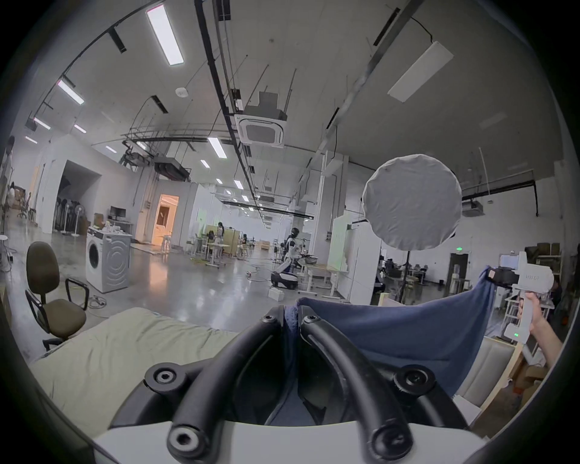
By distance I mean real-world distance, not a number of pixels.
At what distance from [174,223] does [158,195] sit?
5.041 ft

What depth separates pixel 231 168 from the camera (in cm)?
721.0

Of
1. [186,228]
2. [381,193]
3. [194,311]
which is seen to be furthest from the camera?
[186,228]

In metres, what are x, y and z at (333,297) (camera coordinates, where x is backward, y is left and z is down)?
(-3.925, -1.056, 1.583)

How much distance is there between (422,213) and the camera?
1.049 m

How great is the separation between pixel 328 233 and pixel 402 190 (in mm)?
5288

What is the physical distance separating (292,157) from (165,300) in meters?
7.096

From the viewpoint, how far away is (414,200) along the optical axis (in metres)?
1.043

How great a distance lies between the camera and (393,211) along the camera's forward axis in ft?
3.906

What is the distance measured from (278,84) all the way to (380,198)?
14.751 ft

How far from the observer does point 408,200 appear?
1.071 metres

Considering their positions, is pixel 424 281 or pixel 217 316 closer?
pixel 217 316

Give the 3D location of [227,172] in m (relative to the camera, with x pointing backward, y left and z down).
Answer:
(-7.534, 2.967, -2.879)

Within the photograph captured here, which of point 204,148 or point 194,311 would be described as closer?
point 194,311

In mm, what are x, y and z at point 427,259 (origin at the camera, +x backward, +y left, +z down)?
(-7421, -7497, 1454)

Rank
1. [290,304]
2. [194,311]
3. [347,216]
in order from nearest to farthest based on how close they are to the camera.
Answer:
[194,311] < [290,304] < [347,216]

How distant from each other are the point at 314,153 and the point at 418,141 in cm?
416.7

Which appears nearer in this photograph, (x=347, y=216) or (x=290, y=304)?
(x=290, y=304)

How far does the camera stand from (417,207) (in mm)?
1049

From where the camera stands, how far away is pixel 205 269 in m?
4.601

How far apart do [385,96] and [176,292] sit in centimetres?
651.8

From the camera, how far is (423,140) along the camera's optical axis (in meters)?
4.131

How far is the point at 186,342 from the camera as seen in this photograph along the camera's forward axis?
760mm
